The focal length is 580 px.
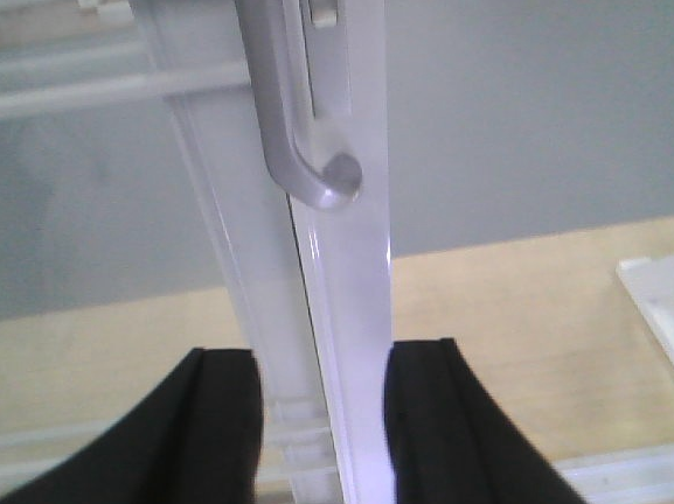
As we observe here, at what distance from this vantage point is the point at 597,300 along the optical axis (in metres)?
1.21

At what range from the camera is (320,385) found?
62.3 cm

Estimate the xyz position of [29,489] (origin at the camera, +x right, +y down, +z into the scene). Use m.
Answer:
(-0.039, 0.030, 0.073)

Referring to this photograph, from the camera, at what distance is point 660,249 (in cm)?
129.3

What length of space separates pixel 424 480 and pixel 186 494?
3.2 cm

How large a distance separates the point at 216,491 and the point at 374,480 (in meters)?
0.75

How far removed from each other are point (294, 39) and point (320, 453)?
0.52m

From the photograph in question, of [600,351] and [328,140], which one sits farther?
[600,351]

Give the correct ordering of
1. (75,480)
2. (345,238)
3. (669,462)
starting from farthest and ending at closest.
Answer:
(669,462) → (345,238) → (75,480)

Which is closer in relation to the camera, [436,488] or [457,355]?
[436,488]

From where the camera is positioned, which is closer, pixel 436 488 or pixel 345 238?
pixel 436 488

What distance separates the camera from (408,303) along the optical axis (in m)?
1.24

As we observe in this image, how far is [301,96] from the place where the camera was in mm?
390

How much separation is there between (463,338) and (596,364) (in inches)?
9.59

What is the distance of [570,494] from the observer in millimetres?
81

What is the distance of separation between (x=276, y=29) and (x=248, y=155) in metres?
0.10

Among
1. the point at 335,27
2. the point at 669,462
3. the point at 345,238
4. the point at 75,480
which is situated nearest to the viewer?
the point at 75,480

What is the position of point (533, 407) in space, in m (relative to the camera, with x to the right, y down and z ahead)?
(0.352, 0.280, 1.057)

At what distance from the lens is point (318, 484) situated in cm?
79.7

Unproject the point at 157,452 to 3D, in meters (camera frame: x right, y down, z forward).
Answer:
(-0.025, 0.028, 0.080)

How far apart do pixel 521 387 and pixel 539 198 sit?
55.0cm

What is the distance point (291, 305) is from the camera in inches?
20.89

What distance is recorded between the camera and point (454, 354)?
0.11 m
